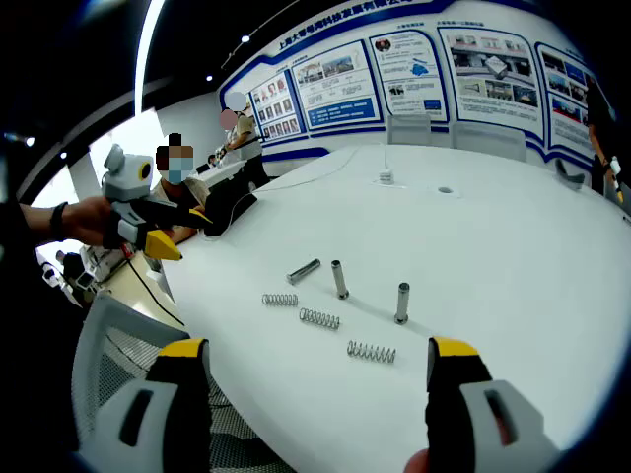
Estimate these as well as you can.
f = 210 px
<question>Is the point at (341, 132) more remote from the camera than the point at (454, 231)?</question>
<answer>Yes</answer>
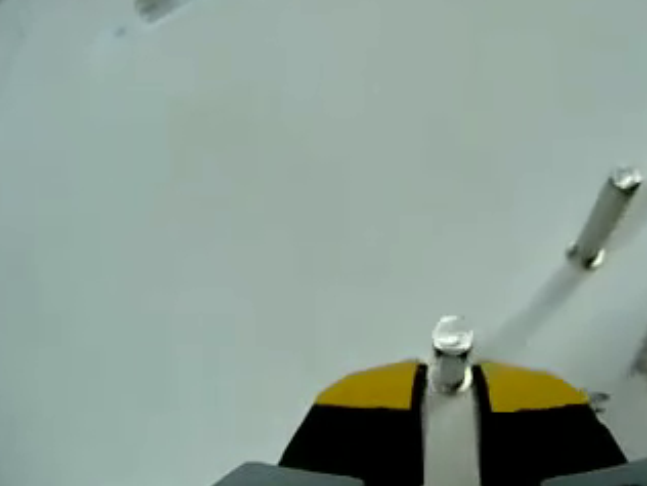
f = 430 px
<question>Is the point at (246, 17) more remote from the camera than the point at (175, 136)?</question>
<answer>Yes</answer>
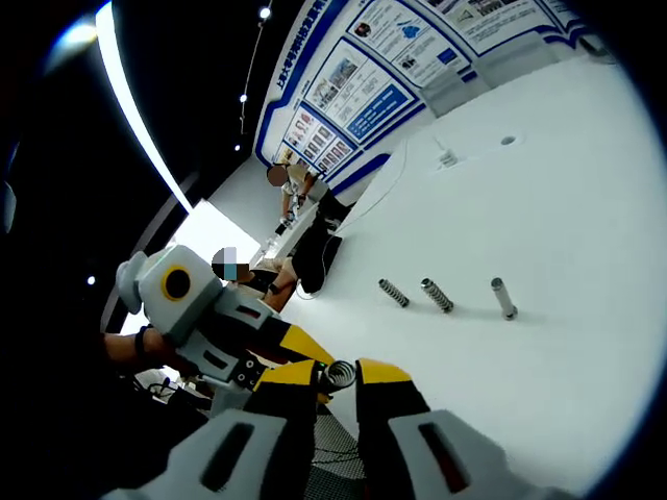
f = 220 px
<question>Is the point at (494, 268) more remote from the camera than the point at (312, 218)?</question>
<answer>No</answer>
